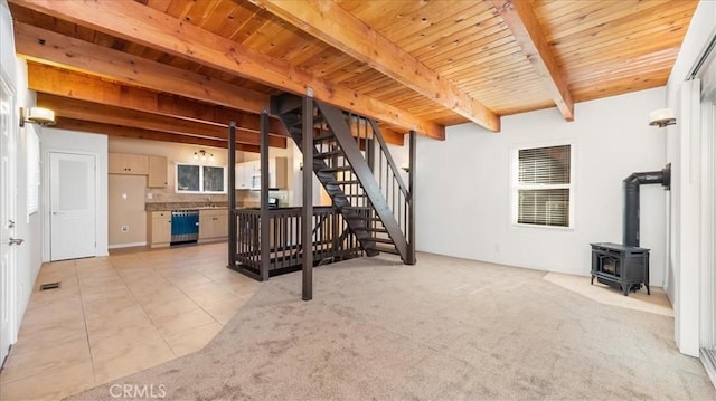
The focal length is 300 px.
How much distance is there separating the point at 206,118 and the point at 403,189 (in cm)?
346

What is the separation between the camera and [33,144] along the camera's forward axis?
399 centimetres

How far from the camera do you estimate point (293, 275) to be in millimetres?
4684

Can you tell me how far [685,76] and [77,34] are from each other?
5.25 metres

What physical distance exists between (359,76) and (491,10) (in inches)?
66.4

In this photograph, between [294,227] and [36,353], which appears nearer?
[36,353]

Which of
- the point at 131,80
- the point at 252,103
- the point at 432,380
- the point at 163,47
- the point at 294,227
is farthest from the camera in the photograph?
the point at 294,227

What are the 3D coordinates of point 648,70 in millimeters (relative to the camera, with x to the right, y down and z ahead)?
(3356, -1500, 3504)

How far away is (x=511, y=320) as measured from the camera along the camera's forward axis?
2965 millimetres

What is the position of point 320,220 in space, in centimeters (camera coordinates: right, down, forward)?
(-67, 36, 540)

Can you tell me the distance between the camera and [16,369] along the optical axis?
2.10 metres

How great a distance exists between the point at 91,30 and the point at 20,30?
1.63 ft

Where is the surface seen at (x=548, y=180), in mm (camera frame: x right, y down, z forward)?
(3174, -335, 5043)

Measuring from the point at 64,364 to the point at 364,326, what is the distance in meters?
2.24

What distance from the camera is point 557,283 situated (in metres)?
4.21

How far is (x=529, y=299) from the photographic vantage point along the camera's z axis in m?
3.54

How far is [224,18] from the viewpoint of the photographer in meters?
2.48

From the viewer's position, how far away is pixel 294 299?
3.54 meters

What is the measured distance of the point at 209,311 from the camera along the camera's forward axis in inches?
126

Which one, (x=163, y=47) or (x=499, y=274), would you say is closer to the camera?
(x=163, y=47)

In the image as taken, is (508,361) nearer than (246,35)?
Yes

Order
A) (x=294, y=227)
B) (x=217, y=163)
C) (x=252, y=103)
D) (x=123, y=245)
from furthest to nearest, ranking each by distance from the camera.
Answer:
1. (x=217, y=163)
2. (x=123, y=245)
3. (x=294, y=227)
4. (x=252, y=103)

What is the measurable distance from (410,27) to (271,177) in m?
5.59
